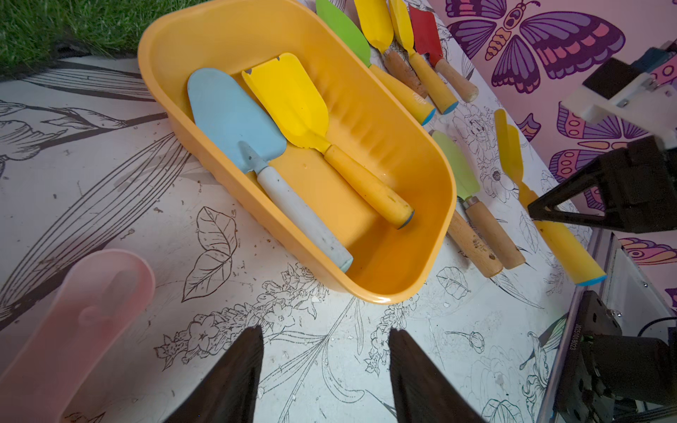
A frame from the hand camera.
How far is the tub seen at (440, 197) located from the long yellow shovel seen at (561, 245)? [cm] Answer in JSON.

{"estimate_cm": 15.0}

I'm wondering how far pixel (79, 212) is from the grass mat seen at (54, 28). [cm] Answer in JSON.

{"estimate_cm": 11.8}

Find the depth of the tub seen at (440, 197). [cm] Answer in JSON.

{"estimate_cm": 21.8}

